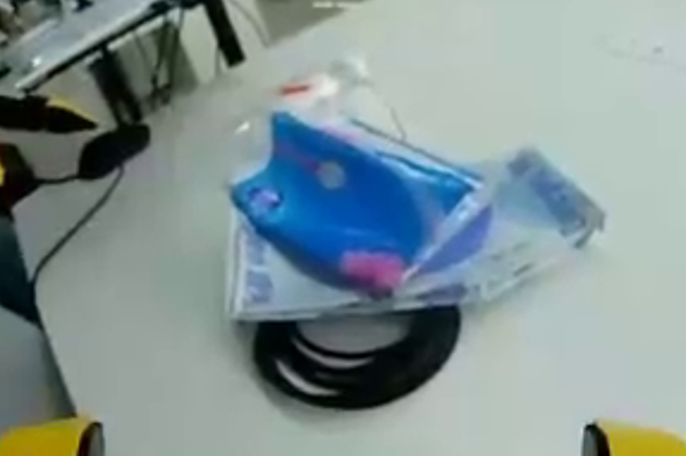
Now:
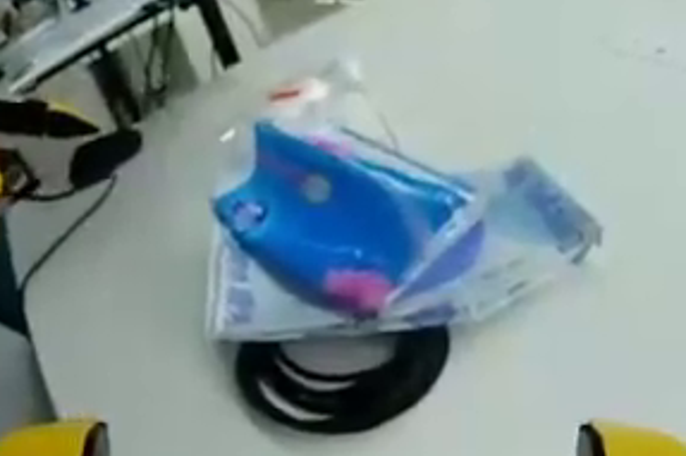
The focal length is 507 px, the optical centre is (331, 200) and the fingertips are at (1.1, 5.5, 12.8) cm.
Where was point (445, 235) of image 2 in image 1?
[456, 218]
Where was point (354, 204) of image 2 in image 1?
[368, 190]
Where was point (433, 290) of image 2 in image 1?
[445, 270]
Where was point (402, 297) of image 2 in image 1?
[415, 276]
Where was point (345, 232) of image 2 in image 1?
[359, 217]
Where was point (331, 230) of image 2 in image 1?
[346, 215]
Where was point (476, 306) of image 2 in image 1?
[486, 286]
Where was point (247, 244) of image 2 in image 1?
[263, 229]
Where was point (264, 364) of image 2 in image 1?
[281, 343]
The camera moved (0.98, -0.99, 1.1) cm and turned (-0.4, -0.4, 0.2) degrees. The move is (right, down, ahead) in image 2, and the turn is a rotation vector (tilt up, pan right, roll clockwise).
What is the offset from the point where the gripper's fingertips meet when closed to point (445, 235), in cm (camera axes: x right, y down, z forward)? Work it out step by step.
Same point in image 1: (456, 218)
Lens distortion: small
Without the rotation = (456, 218) rotated by (0.4, 0.4, -0.2) degrees = (460, 214)
Disparity in y = 214 − 235 = -21 px
Pixels from centre = 214 − 200 = 14 px
Depth = (focal length × move down − pixels from centre × move ahead) / disparity = (507 × (-0.99) − 14 × 1.1) / (-21) = (-501.93 − 15.4) / (-21) = -517.33 / (-21) = 24.6 cm
Right of the camera = (x − centre x) × depth / focal length = (445 − 331) × 24.6 / 507 = 5.5 cm
Down from the camera = (y − centre y) × depth / focal length = (235 − 200) × 24.6 / 507 = 1.7 cm
From the fingertips = (right, down, depth) − fingertips = (5.5, 1.7, 24.6) − (1.1, 5.5, 12.8) = (4.4, -3.8, 11.8) cm
Between the fingers? no
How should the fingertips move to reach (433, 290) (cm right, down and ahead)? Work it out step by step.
Same point in image 1: (445, 270)
Lens distortion: small
Without the rotation = (445, 270) rotated by (0.4, 0.4, -0.2) degrees = (449, 266)
Disparity in y = 266 − 290 = -24 px
Pixels from centre = 266 − 200 = 66 px
Depth = (focal length × move down − pixels from centre × move ahead) / disparity = (507 × (-0.99) − 66 × 1.1) / (-24) = (-501.93 − 72.6) / (-24) = -574.53 / (-24) = 23.9 cm
Right of the camera ≈ 5.0 cm
Down from the camera ≈ 4.3 cm
From the fingertips = (right, down, depth) − fingertips = (5.0, 4.3, 23.9) − (1.1, 5.5, 12.8) = (3.9, -1.2, 11.1) cm
Between the fingers? no
